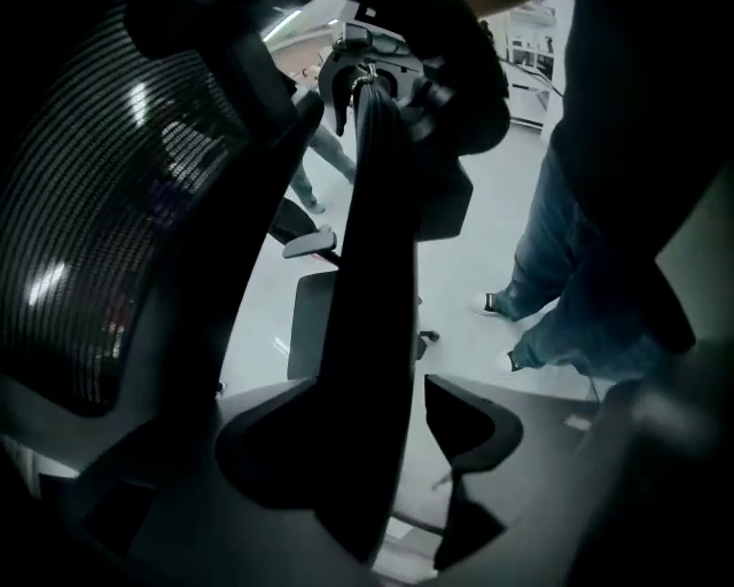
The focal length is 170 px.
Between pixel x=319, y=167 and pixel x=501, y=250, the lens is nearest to pixel x=501, y=250.
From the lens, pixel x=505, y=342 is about 78 centimeters away.
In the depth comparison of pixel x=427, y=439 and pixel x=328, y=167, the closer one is pixel x=427, y=439.
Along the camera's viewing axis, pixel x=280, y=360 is 126 centimeters out.
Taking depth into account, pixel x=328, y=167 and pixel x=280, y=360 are 244 centimeters apart.
